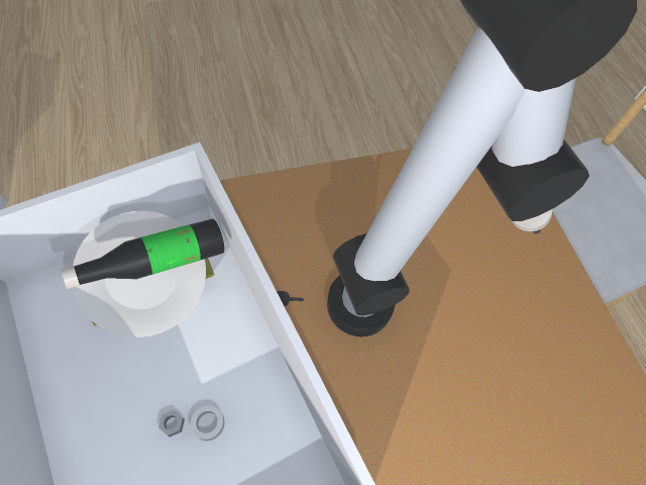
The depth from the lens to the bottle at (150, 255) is 714 mm.
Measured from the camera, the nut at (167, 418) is 735 mm away.
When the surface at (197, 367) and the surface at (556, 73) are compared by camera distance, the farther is the surface at (197, 367).
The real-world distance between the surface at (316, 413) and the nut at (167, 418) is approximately 233 mm.
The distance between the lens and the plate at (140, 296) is 784 mm.
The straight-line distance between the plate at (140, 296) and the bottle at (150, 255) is 107 mm.
